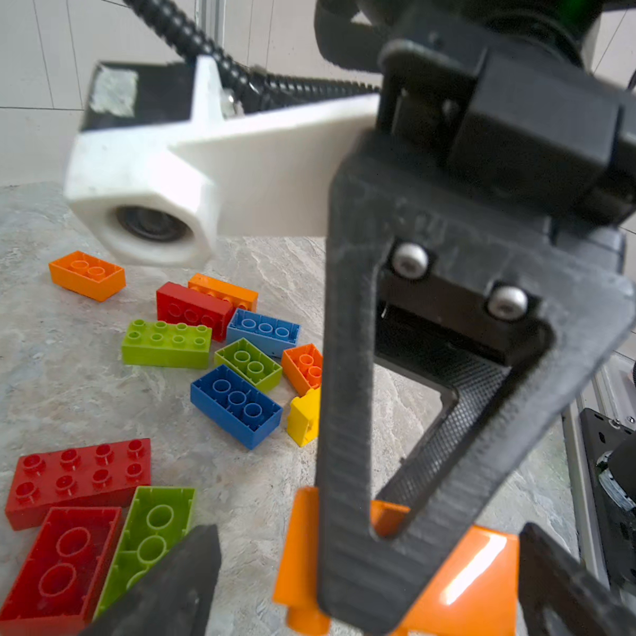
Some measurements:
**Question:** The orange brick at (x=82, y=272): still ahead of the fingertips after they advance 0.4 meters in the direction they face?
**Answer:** no

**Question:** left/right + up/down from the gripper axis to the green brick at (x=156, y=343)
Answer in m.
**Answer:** The alignment correction needed for the green brick at (x=156, y=343) in gripper coordinates is 0.168 meters to the left and 0.047 meters down.

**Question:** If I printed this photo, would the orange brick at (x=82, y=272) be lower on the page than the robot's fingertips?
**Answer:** No.

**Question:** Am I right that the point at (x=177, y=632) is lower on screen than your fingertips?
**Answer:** Yes.

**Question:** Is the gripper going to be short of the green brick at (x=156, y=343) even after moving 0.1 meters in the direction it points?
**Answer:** yes

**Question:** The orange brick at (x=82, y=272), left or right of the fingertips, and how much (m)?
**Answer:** The lateral offset of the orange brick at (x=82, y=272) from the gripper fingertips is 0.255 meters to the left.

